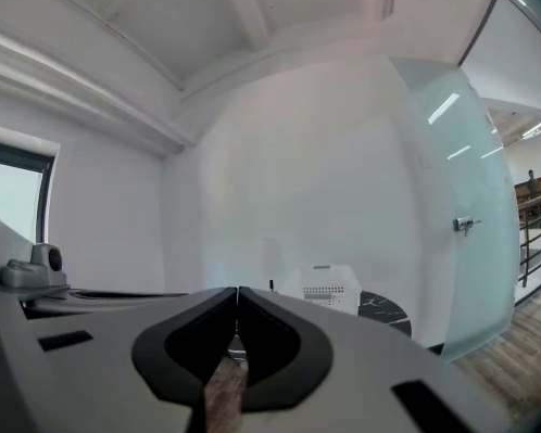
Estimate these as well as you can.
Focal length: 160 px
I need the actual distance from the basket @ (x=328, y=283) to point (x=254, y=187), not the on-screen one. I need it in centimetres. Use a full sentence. Going straight from the basket @ (x=328, y=283) to point (x=254, y=187) covers 84.5 centimetres.
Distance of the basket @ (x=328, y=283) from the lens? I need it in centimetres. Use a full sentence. The distance between the camera and the basket @ (x=328, y=283) comes out to 78.8 centimetres.
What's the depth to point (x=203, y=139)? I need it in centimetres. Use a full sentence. Relative to the camera, point (x=203, y=139) sits at a depth of 142.6 centimetres.
